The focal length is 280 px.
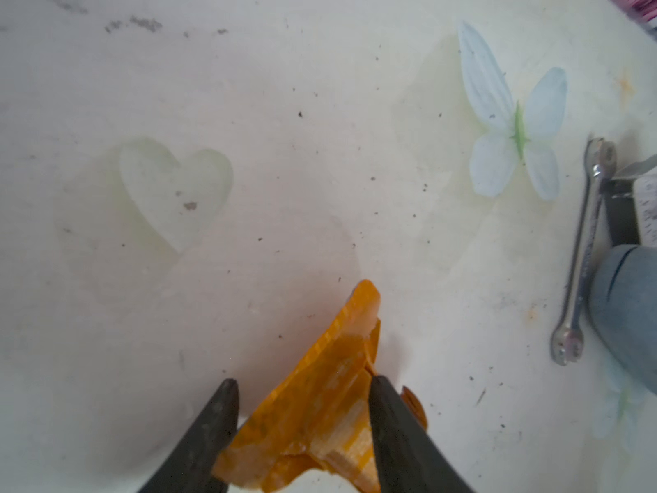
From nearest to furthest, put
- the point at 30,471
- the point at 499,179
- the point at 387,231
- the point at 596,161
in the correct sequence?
the point at 30,471 → the point at 387,231 → the point at 499,179 → the point at 596,161

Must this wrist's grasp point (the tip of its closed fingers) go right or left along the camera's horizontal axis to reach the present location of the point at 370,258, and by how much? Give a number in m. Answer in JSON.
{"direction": "right", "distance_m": 0.027}

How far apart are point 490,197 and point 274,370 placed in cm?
14.3

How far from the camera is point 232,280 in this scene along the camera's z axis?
0.312 ft

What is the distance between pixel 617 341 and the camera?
0.690 ft

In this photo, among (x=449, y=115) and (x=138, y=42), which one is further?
(x=449, y=115)

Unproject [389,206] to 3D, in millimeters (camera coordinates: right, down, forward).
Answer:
(27, -17, 128)

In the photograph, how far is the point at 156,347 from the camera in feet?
0.278

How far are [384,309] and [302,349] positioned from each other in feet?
0.137

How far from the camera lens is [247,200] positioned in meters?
0.097

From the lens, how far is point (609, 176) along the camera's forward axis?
0.215 meters

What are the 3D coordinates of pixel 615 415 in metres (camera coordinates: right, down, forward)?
(0.229, 0.126, 0.247)

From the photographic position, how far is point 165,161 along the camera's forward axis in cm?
8.4

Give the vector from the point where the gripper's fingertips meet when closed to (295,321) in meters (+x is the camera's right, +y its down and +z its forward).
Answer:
(-0.005, -0.021, 0.012)

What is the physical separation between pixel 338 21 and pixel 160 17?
0.219 feet

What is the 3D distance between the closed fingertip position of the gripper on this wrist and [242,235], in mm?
56

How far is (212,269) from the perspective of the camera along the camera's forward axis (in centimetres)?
9.2

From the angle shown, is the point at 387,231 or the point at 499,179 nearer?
the point at 387,231

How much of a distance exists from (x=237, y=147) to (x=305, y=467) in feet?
0.325

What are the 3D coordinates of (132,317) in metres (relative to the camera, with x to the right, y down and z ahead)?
(-0.061, 0.020, 0.081)

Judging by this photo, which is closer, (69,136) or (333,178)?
(69,136)

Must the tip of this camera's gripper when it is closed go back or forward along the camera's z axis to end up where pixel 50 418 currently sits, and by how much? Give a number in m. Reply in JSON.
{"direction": "back", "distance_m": 0.022}

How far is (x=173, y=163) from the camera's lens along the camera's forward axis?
8.5cm

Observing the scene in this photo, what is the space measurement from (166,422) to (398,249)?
0.355 feet

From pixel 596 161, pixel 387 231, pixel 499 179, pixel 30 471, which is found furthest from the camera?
pixel 596 161

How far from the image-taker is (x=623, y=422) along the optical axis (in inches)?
10.06

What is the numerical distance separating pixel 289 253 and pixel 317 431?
0.180ft
